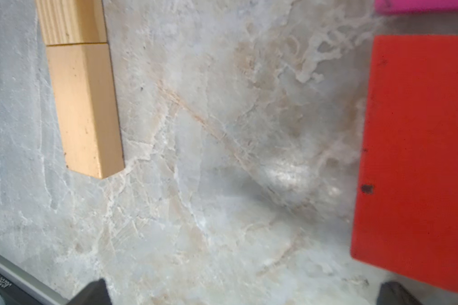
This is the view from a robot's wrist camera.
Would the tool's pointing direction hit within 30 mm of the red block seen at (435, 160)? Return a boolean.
False
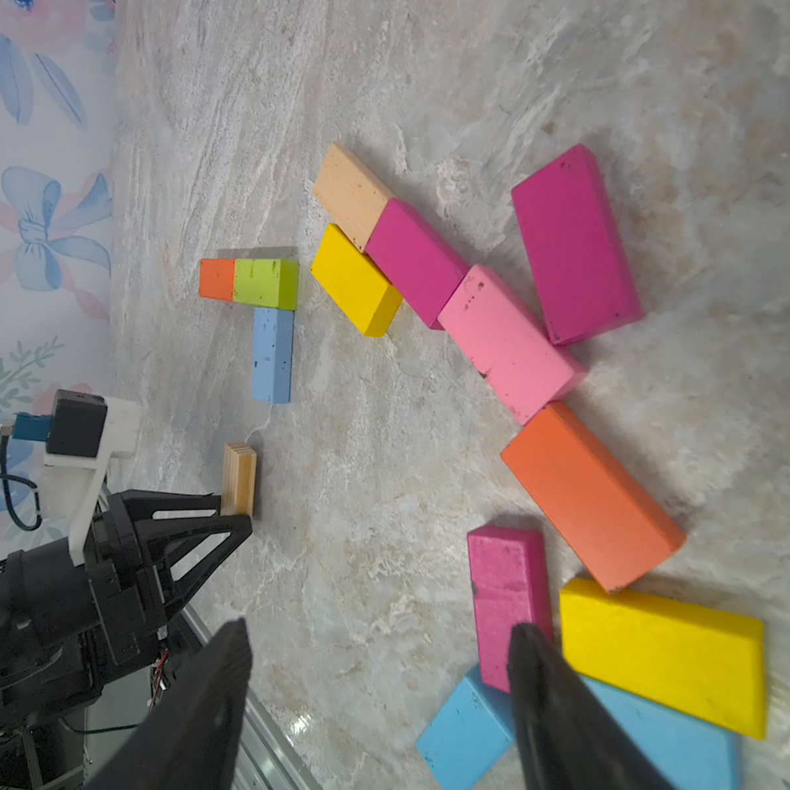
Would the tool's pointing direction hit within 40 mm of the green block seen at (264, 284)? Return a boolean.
False
